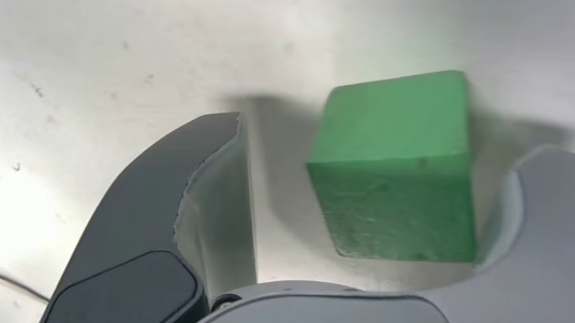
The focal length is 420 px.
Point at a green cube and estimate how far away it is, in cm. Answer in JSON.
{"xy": [396, 160], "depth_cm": 9.9}
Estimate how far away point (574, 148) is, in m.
0.12
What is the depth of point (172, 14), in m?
0.14
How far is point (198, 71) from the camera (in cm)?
15.5
